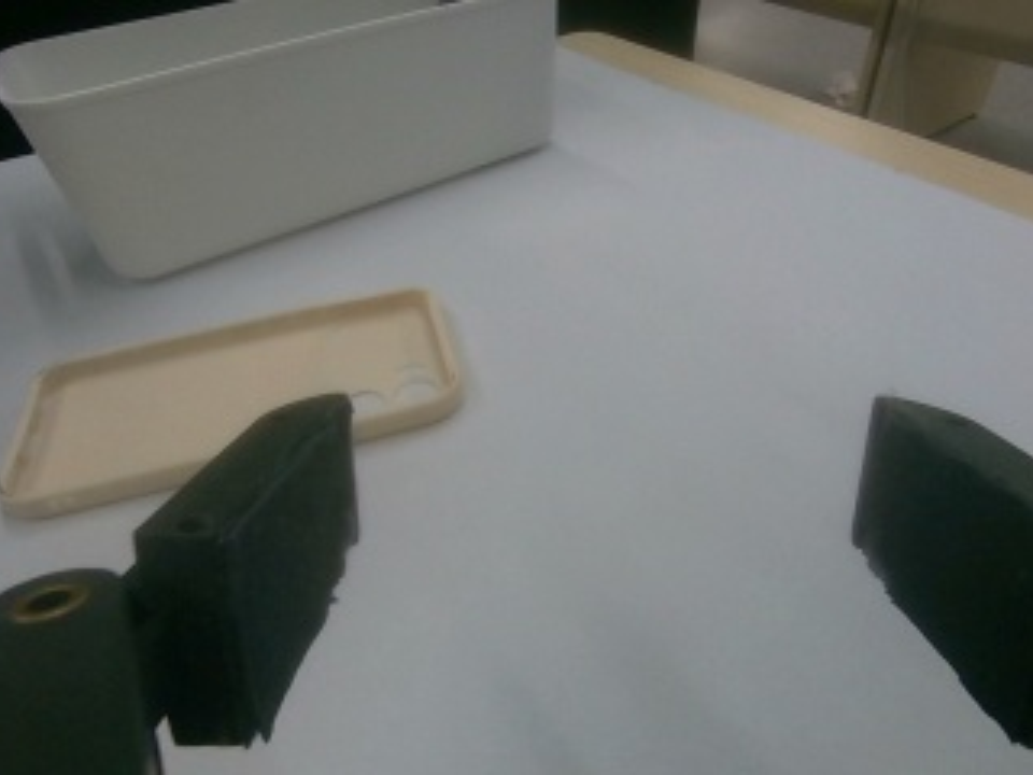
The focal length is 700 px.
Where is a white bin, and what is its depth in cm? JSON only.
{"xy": [234, 121], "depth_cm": 32.5}
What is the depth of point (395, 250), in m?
0.361
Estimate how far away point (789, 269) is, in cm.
33.4
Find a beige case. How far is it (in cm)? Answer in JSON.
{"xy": [140, 411], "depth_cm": 28.2}
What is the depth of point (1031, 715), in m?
0.069
